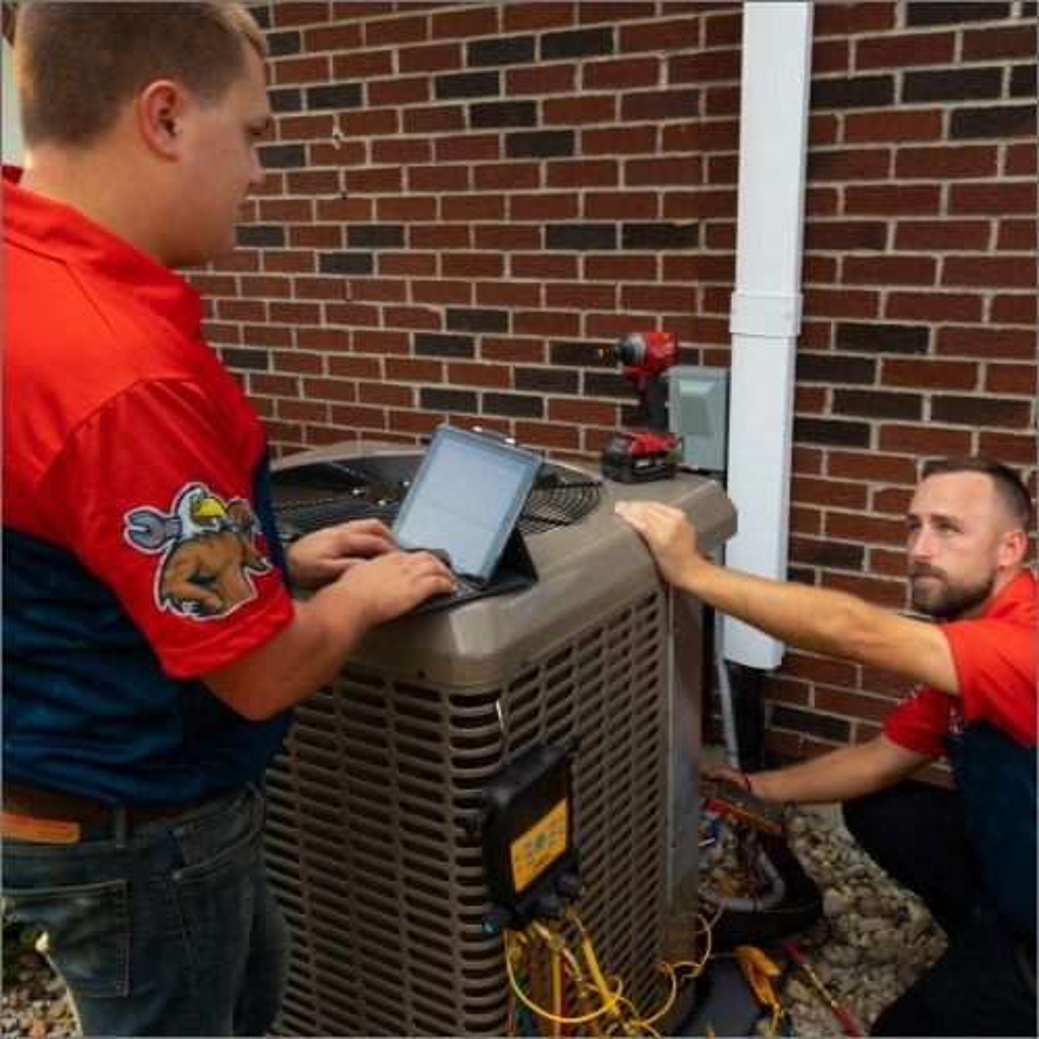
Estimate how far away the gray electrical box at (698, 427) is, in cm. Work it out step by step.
Opposite edges: (698, 366), (696, 471)
Physical size across the line of sight ~ 26.1 cm
Size in the image = sqrt((698 - 696)**2 + (471 - 366)**2) = 105 px
Focal length ~ 1060 px
Distance = focal length * physical size / size in the image = 1060 * 26.1 / 105 = 263.5 cm
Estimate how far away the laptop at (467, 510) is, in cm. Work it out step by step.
Opposite edges: (518, 447), (454, 594)
Physical size across the line of sight ~ 23.3 cm
Size in the image = sqrt((518 - 454)**2 + (594 - 447)**2) = 160 px
Distance = focal length * physical size / size in the image = 1060 * 23.3 / 160 = 154.4 cm
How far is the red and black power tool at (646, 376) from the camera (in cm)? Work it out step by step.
Opposite edges: (639, 332), (639, 482)
Physical size across the line of sight ~ 28.0 cm
Size in the image = 482 - 332 = 150 px
Distance = focal length * physical size / size in the image = 1060 * 28.0 / 150 = 197.9 cm
